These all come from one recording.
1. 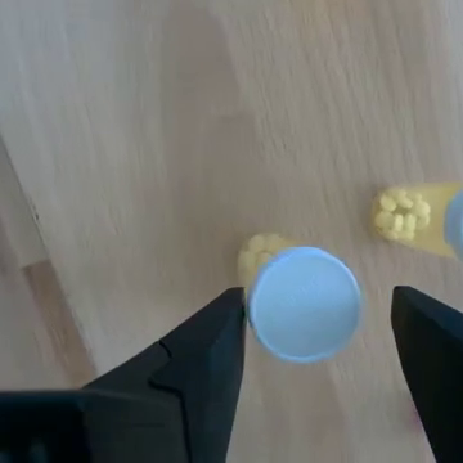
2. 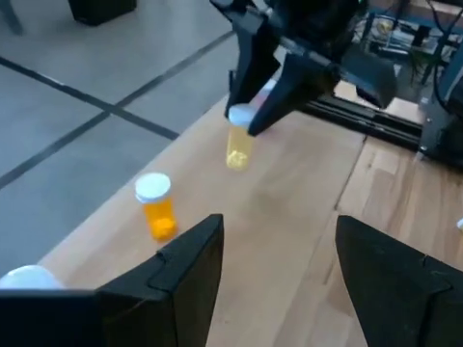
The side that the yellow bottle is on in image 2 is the left.
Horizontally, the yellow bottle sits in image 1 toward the right.
